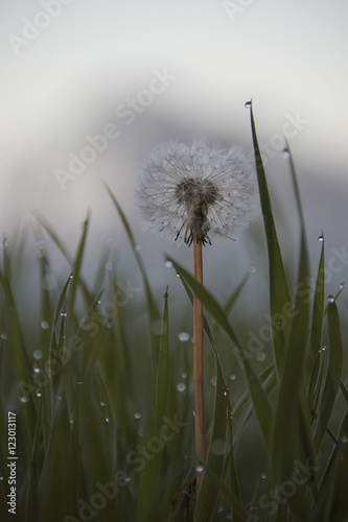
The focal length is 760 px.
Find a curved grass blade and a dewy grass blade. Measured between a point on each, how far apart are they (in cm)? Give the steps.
Curved grass blade: at (273, 260), depth ≈ 27.6 cm
Dewy grass blade: at (292, 371), depth ≈ 25.8 cm
Offset in the image plane ≈ 3.8 cm
Depth offset = 27.6 - 25.8 = 1.8 cm
Distance = √(offset in the image plane² + depth offset²) = √(3.8² + 1.8²) = 4.2 cm
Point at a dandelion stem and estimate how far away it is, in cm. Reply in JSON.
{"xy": [198, 364], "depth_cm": 30.0}
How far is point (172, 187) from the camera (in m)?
0.350
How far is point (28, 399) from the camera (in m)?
0.349
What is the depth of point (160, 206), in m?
0.358
